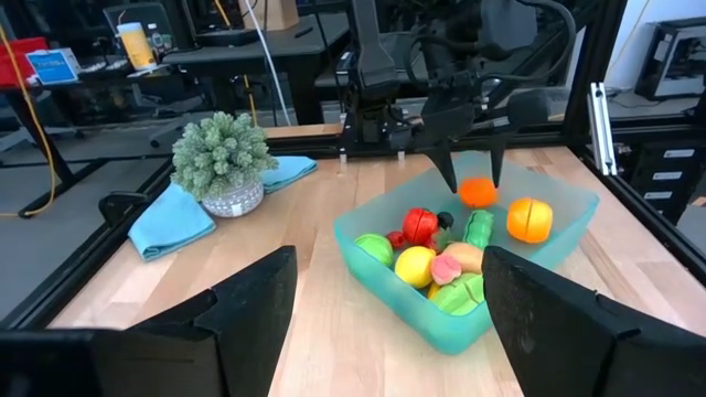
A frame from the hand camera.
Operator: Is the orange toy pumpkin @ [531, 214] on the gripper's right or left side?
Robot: right
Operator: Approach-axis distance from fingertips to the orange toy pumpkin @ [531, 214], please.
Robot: approximately 28.9 centimeters
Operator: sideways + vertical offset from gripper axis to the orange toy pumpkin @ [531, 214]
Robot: 19.2 centimeters right, 9.9 centimeters down
